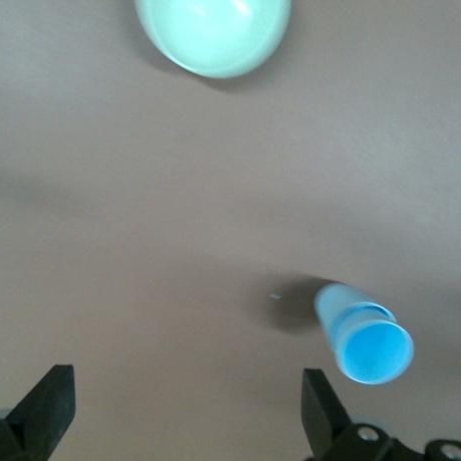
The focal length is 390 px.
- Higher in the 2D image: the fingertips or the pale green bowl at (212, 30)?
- the pale green bowl at (212, 30)
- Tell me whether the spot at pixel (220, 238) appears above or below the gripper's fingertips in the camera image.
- above
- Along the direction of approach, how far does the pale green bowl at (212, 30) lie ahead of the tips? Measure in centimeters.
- 25.7 cm
